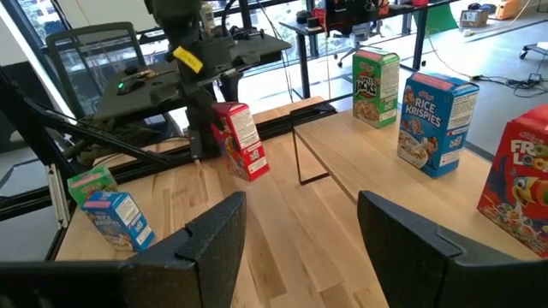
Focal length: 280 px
### From the gripper, is the green cereal box @ (375,62) toward the right or left edge of the image?
a) right
b) left
a) right

### Is the red box @ (241,145) farther than 20 centimetres from the gripper's fingertips by straight-line distance?
a) Yes
b) No
a) Yes

### Which side of the image would the red box @ (241,145) move toward on its way to the blue cereal box @ (440,97), the left or the right?
a) left
b) right
b) right

### Does forward motion of 48 centimetres put the gripper's fingertips on the far side of the point level with the blue cereal box @ (440,97)?
a) Yes
b) No
a) Yes

### After the gripper moves 87 centimetres in its pointing direction, are the fingertips short of the point level with the green cereal box @ (375,62)?
a) Yes
b) No
b) No

### If the robot picked up the green cereal box @ (375,62), which way would it have to carry it in the image to reach the red box @ (241,145), down or up?
a) up
b) down
b) down

### To put the blue cereal box @ (440,97) at the red box @ (241,145), which way in the frame must it move? Pick up or down.
a) down
b) up
a) down

